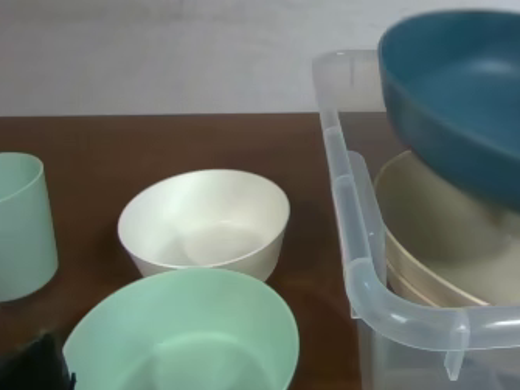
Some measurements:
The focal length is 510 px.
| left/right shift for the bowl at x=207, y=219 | 8.6 cm left |
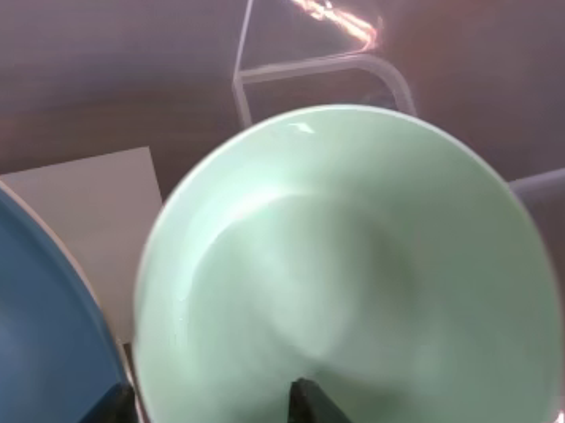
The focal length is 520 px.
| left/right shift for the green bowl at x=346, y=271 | 4.6 cm right |
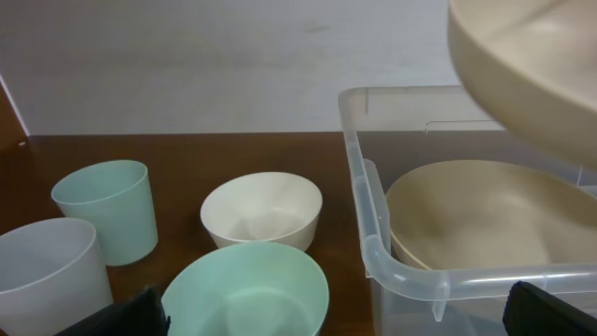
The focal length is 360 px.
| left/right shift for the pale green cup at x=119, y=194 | 19.1 cm left |
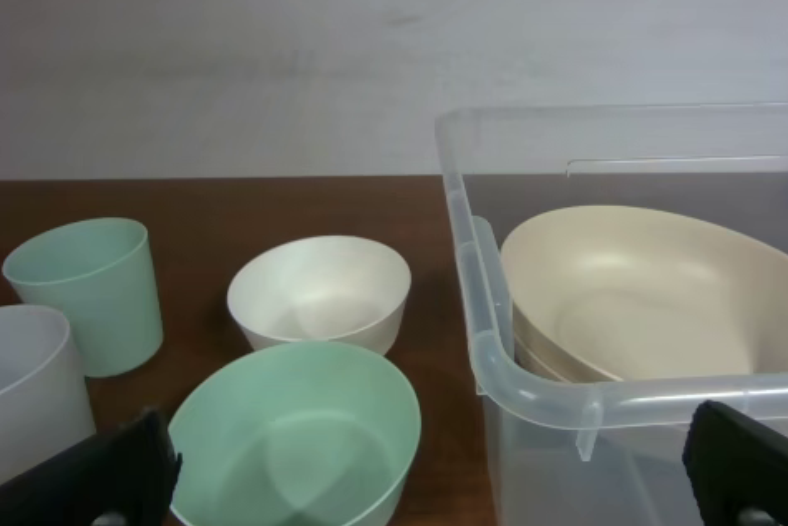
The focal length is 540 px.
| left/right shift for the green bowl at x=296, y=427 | 8.0 cm left |
